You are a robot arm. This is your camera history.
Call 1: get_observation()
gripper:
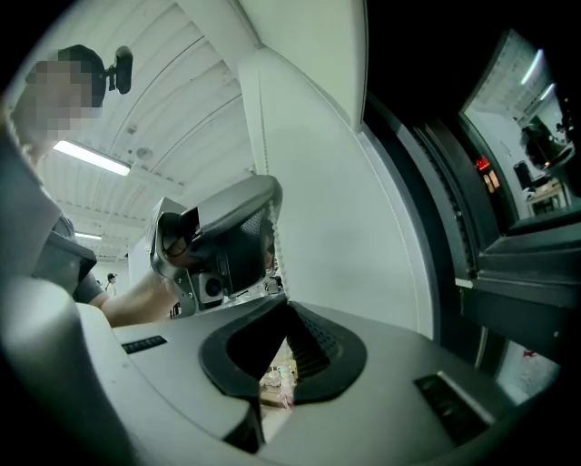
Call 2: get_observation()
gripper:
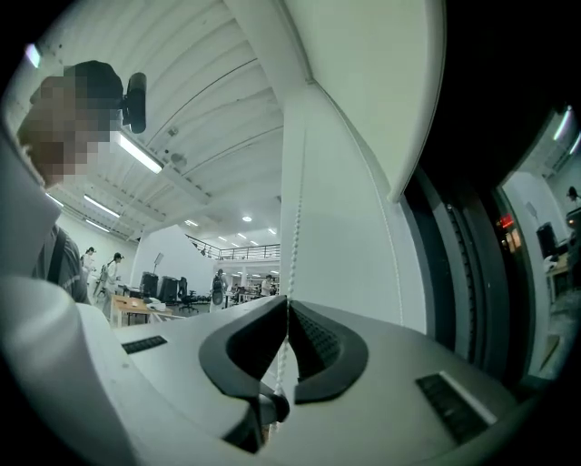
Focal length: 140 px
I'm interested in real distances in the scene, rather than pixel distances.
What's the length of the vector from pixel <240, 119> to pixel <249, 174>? roughly 0.760 m
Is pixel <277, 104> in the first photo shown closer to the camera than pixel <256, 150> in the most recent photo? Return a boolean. true
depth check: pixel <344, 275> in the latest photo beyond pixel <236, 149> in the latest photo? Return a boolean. false
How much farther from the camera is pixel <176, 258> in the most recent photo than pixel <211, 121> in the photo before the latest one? 2.554 m
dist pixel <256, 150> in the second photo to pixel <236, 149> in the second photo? roughly 0.245 m
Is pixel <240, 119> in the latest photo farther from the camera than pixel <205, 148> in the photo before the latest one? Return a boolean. false
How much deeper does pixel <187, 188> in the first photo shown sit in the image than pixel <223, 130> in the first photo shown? roughly 0.566 m
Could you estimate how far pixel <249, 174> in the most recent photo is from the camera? roughly 1.761 m
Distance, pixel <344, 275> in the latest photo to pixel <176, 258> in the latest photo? roughly 5.155 m
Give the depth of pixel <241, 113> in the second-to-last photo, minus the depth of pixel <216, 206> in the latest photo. -0.935 m
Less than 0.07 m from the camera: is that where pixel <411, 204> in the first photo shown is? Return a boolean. false
